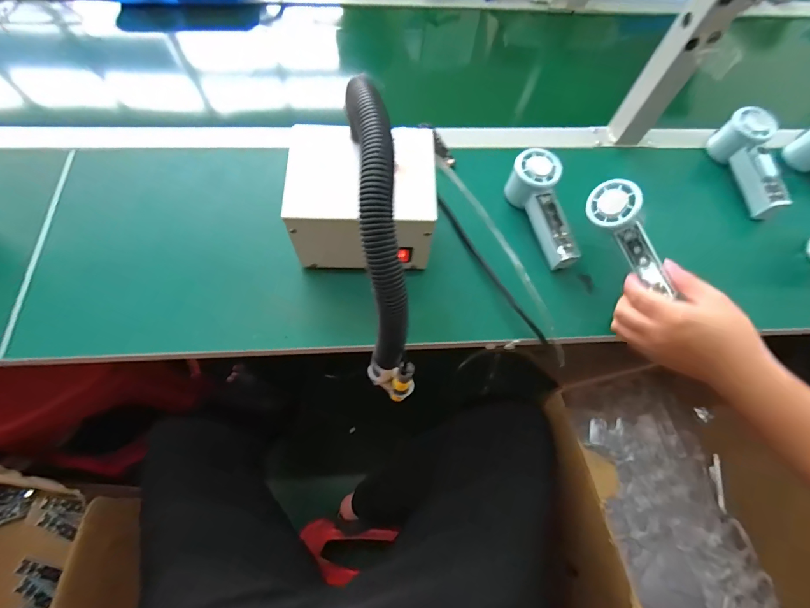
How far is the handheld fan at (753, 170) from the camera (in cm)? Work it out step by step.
Edge pixels: (730, 117), (790, 205)
Real size ~ 14.9 cm
Apparent size = sqrt((790 - 730)**2 + (205 - 117)**2) = 107 px
Focal length ~ 400 px
Distance from the camera = focal length * real size / apparent size = 400 * 14.9 / 107 = 55.7 cm
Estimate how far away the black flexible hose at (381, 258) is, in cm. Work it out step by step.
Edge pixels: (367, 77), (393, 401)
Real size ~ 29.1 cm
Apparent size = sqrt((393 - 367)**2 + (401 - 77)**2) = 325 px
Distance from the camera = focal length * real size / apparent size = 400 * 29.1 / 325 = 35.8 cm
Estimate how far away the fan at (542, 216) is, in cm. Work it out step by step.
Edge pixels: (527, 148), (553, 270)
Real size ~ 15.7 cm
Apparent size = sqrt((553 - 527)**2 + (270 - 148)**2) = 125 px
Distance from the camera = focal length * real size / apparent size = 400 * 15.7 / 125 = 50.2 cm
